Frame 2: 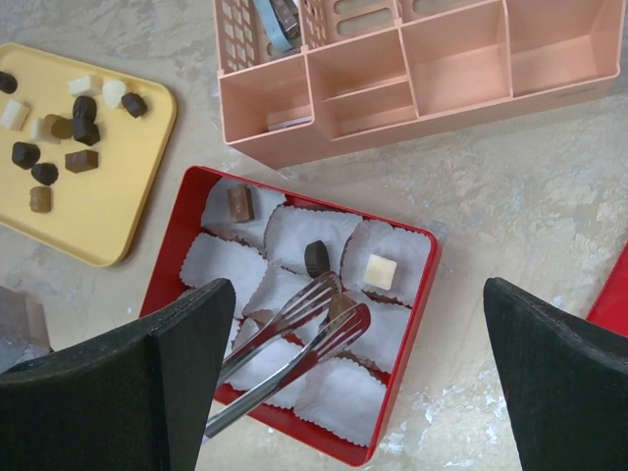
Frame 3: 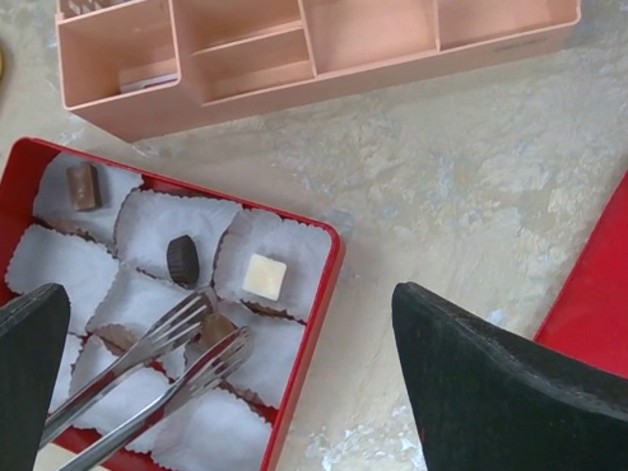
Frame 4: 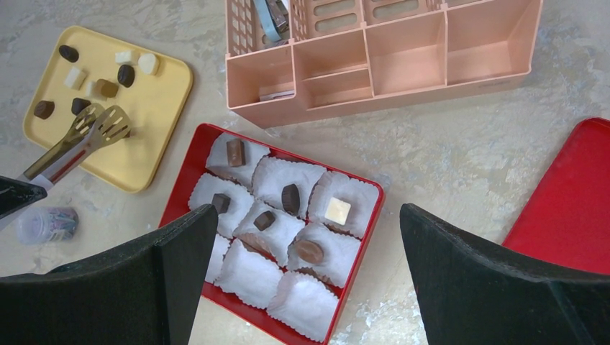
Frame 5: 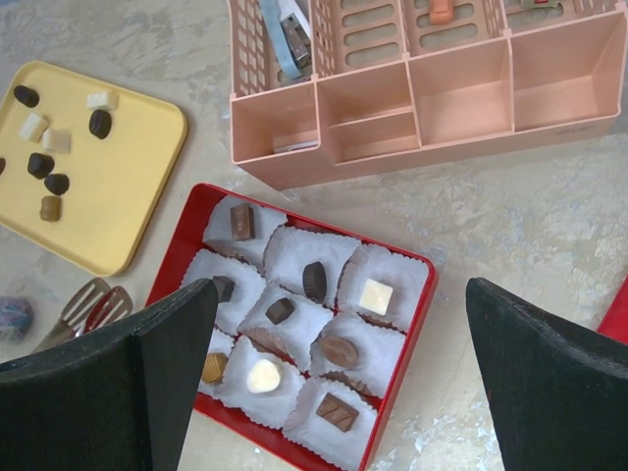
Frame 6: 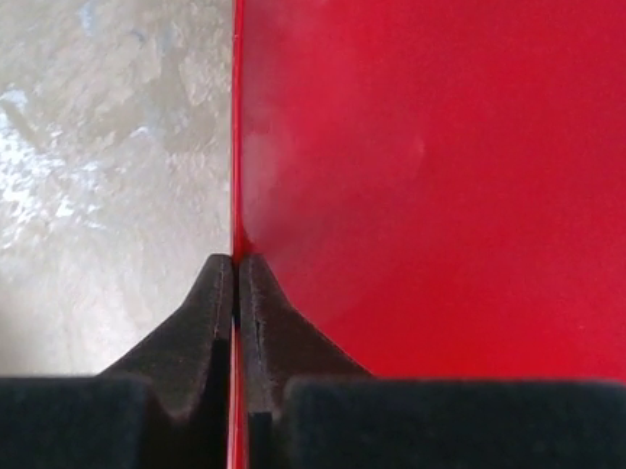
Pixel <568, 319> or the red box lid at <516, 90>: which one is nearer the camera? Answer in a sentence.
The nearer one is the red box lid at <516, 90>.

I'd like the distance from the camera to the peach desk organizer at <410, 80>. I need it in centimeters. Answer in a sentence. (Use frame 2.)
I'd say 34.9 centimeters.

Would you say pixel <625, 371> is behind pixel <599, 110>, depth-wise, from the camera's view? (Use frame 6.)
yes

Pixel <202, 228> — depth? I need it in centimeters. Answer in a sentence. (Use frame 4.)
I'd estimate 12.9 centimeters.

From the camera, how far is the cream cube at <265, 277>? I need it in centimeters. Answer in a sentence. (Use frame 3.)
It's roughly 38.7 centimeters from the lens.

